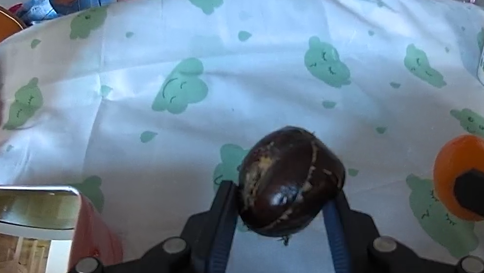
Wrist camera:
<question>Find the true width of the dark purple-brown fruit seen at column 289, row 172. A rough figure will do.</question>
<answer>Probably around 41 mm.</answer>
